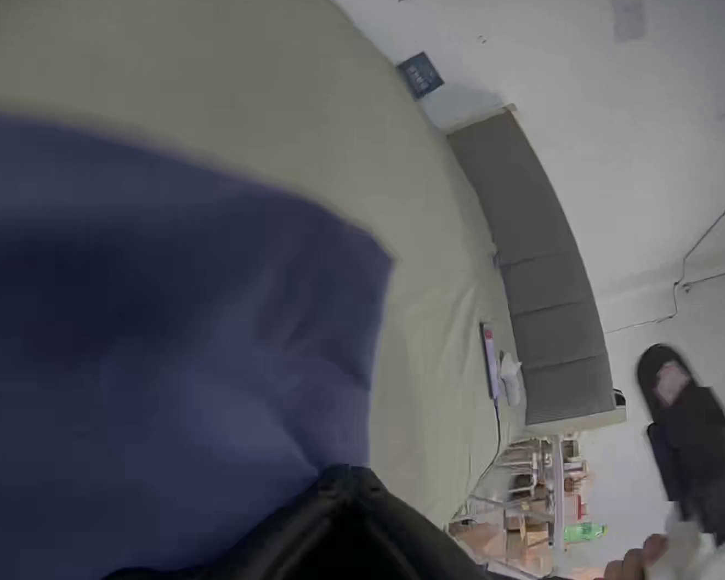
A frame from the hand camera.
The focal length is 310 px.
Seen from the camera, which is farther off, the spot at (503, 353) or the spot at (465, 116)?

The spot at (465, 116)

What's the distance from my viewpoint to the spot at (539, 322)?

Approx. 0.823 m

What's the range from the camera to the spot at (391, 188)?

Approx. 0.382 m

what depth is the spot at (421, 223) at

Approx. 0.438 m

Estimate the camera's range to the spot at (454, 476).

Approx. 0.332 m

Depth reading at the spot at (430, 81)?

Approx. 0.997 m

